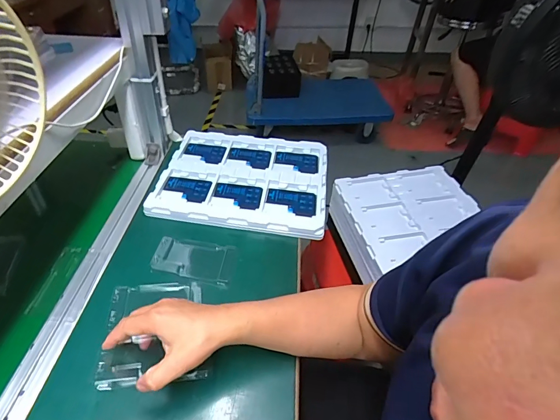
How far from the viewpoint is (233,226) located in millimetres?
611

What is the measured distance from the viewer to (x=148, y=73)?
654 millimetres

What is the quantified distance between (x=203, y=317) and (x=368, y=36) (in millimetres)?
2530

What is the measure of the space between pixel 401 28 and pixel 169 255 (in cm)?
245.1

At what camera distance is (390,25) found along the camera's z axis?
7.742 ft

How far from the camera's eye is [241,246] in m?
0.585

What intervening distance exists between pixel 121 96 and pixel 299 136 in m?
1.553

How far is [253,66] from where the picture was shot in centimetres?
254.5

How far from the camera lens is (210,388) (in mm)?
415

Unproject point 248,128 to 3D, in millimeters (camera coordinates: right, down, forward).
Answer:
(-220, -546, 2399)

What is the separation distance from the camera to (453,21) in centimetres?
169.8

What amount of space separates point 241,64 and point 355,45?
79.2 cm

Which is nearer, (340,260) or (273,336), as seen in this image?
(273,336)

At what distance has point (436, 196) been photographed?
0.874 meters

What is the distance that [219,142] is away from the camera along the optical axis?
2.595 ft

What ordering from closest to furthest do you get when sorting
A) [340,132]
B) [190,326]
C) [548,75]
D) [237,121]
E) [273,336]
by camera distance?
[190,326] → [273,336] → [548,75] → [340,132] → [237,121]

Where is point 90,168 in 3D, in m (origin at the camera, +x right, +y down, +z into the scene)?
(-0.476, -0.104, 0.840)

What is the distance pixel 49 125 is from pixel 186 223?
269 millimetres

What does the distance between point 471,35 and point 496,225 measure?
1.806 metres

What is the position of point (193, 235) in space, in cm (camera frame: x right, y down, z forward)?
(-14.9, 4.5, 59.6)

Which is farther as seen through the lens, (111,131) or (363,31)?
(363,31)

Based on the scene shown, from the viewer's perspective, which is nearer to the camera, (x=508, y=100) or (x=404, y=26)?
(x=508, y=100)

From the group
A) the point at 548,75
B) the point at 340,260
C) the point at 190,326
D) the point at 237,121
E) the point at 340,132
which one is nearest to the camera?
the point at 190,326
